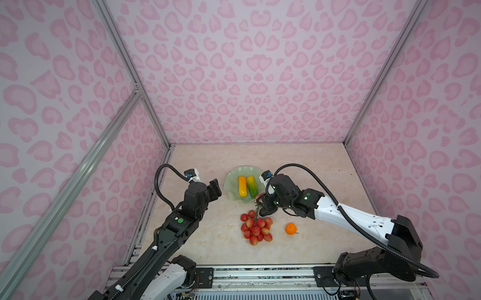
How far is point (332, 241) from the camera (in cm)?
84.8
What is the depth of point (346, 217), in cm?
47.2
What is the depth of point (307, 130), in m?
1.202
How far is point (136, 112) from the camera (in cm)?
95.0
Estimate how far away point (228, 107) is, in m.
1.071
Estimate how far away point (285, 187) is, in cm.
59.1
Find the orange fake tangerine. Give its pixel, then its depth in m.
(290, 229), 0.838 m
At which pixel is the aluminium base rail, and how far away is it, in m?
(250, 282), 0.739 m
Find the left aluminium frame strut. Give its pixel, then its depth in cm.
(136, 94), 90.9 cm
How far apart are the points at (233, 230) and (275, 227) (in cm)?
19.7
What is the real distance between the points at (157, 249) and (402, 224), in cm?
59.6
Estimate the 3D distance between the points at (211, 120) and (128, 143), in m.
0.454
